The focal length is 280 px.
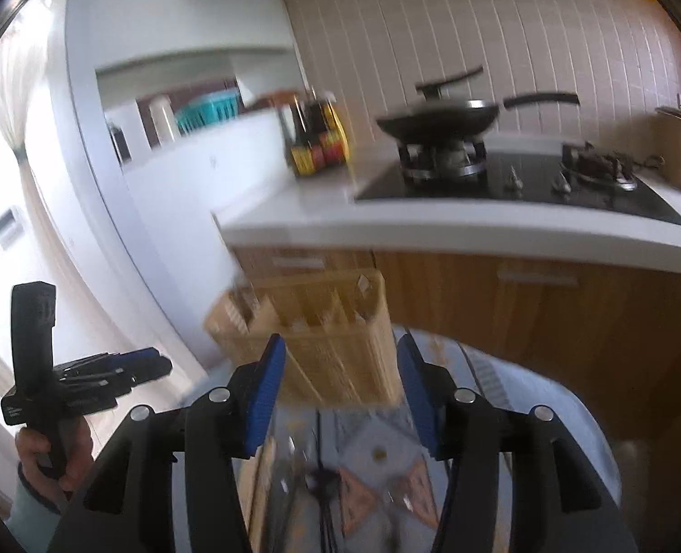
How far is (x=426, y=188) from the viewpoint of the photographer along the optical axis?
21.06 inches

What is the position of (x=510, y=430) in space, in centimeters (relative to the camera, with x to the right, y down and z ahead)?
(5.1, 4.6, 6.3)

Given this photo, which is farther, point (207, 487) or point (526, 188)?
point (526, 188)

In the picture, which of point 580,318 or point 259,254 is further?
point 259,254

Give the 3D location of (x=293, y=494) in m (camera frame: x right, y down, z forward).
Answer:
(-0.052, 0.238, 0.234)

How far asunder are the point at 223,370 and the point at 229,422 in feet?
1.319

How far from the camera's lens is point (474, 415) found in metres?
0.068

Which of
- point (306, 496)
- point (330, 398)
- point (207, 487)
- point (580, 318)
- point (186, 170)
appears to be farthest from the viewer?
point (186, 170)

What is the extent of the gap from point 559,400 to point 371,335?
0.250 m

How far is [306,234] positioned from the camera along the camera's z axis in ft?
1.779

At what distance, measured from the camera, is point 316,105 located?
806 millimetres

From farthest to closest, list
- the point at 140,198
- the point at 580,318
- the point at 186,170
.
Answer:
the point at 186,170, the point at 140,198, the point at 580,318

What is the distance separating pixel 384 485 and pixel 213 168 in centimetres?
73.9

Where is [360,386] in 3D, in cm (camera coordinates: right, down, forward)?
(2.1, 11.6, 27.8)

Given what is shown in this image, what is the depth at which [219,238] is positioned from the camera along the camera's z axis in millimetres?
675

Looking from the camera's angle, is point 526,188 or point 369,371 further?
point 526,188

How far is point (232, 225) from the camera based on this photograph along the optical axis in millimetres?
648

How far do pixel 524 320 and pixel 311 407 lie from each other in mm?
411

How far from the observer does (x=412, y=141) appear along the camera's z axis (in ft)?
1.897

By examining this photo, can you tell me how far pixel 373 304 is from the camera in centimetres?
28.1

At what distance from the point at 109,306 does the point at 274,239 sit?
21.87 inches

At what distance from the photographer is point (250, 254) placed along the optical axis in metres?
0.683

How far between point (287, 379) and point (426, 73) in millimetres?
946
